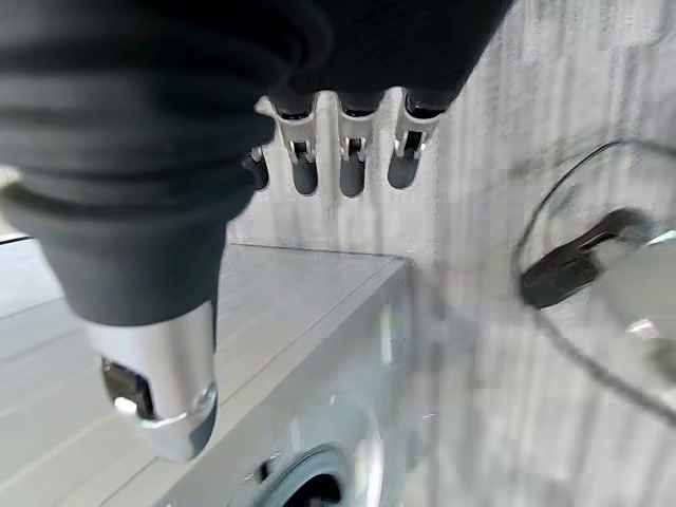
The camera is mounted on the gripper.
**Question:** camera to the point at (112, 449) distance pls
Use mm.
**Answer:** 240 mm

**Question:** I want to know how far the point at (523, 416) is from the camera. Use mm.
**Answer:** 577 mm

**Question:** What is the Euclidean distance between the point at (77, 453) and the point at (112, 449)? Use mm.
**Answer:** 25 mm

**Question:** Which of the point at (237, 461) and the point at (54, 355) is at the greater distance from the camera?
**Answer:** the point at (54, 355)

